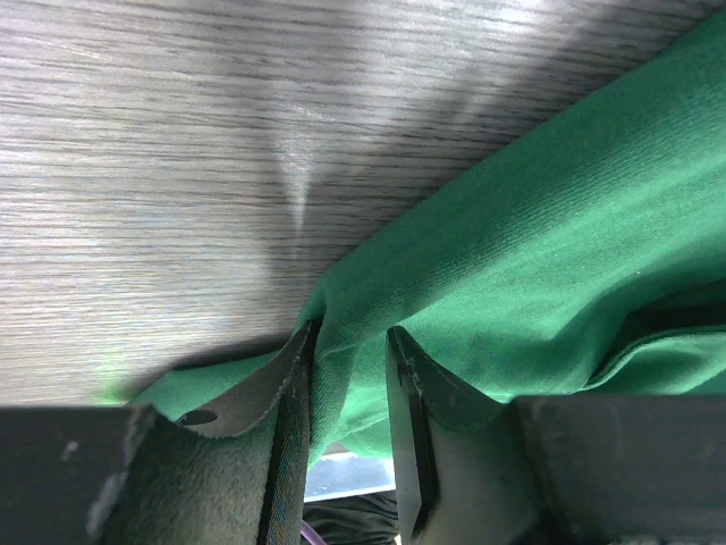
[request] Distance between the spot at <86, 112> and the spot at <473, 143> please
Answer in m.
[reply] about 0.070 metres
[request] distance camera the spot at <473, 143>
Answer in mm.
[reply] about 91 millimetres
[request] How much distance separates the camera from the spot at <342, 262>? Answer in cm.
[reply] about 12.1 centimetres
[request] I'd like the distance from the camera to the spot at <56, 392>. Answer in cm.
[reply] about 17.3 centimetres
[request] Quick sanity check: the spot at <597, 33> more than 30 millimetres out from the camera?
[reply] yes
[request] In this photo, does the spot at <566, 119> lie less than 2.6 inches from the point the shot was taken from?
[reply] no
